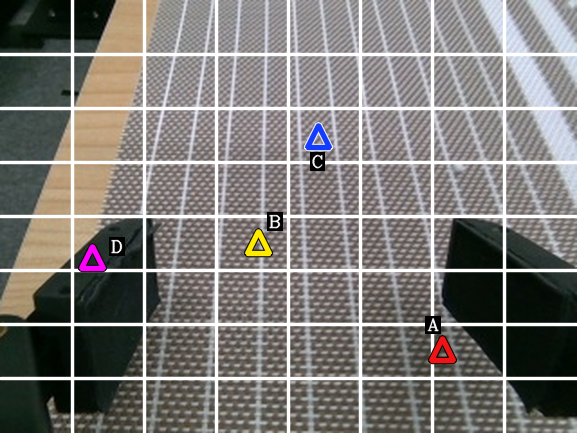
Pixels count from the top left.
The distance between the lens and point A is 0.11 metres.
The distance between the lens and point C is 0.14 metres.
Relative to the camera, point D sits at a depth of 0.07 metres.
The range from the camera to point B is 0.12 metres.
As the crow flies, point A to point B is 0.06 metres.
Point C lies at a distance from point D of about 0.09 metres.
